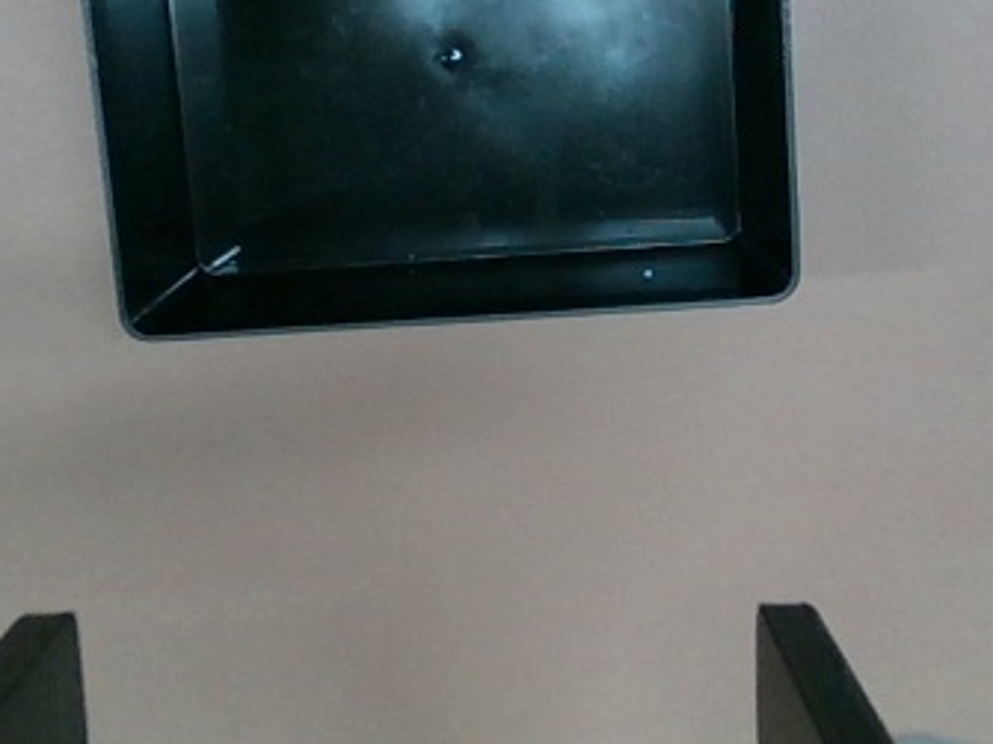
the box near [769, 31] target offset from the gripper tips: 145 millimetres to the right, 101 millimetres up and 399 millimetres forward
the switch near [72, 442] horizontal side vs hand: not in this picture
